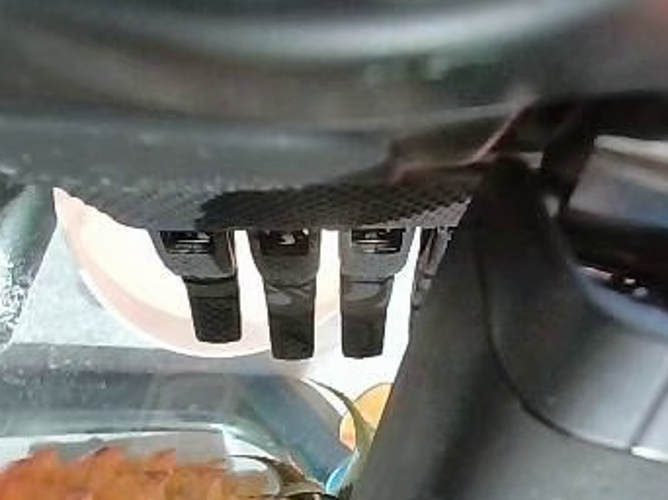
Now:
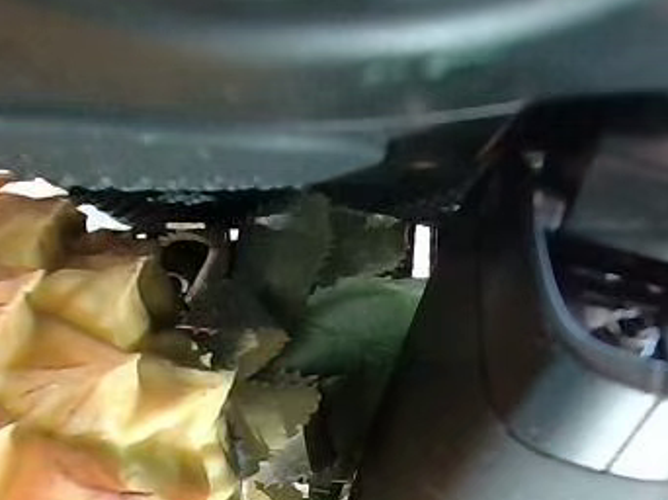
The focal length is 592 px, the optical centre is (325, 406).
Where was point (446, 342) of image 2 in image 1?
on the gripper
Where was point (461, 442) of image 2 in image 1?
on the gripper
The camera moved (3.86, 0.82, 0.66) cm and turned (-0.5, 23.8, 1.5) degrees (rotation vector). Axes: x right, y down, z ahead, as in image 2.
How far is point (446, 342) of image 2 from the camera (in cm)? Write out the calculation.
Match in image 1: it moves with the camera, so can't triangulate
Depth ≈ 6.1 cm
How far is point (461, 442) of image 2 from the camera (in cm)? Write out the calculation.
Match in image 1: it moves with the camera, so can't triangulate
Depth ≈ 6.0 cm
